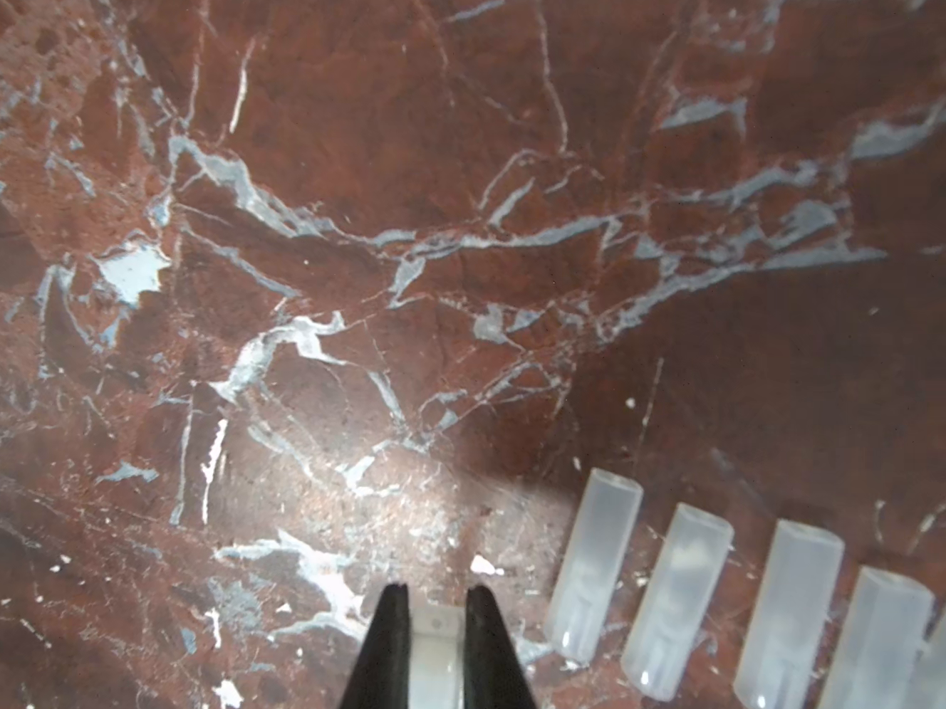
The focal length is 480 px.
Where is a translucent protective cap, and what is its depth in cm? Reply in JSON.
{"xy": [692, 554], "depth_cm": 10.9}
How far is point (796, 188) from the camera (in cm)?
9.8
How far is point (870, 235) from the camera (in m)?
0.10
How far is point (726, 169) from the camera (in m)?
0.10
